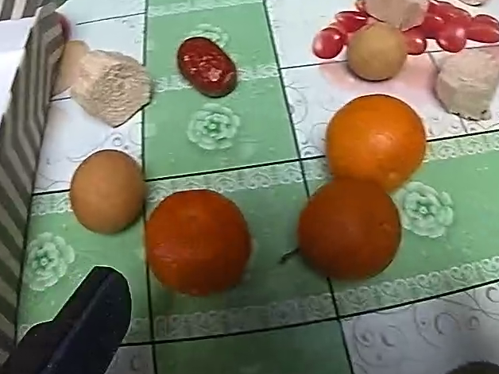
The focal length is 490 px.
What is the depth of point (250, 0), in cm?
23.2
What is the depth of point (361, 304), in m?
0.148
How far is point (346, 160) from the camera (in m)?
0.155
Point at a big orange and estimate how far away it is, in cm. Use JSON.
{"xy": [374, 140], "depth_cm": 15.2}
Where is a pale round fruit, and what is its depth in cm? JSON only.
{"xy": [105, 190], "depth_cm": 14.5}
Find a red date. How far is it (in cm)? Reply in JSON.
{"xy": [206, 68], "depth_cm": 18.6}
